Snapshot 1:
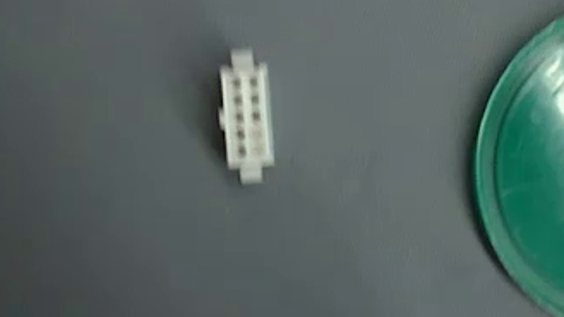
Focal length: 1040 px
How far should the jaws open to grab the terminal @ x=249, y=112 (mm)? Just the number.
12

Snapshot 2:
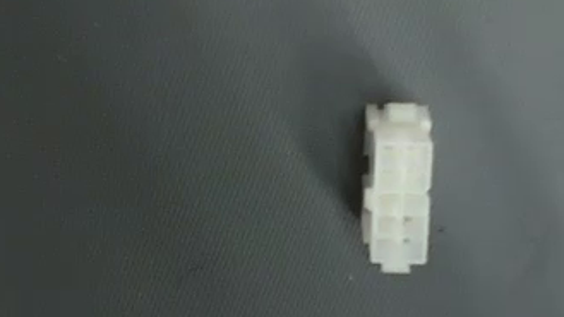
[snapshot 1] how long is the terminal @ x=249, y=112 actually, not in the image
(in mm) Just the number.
33

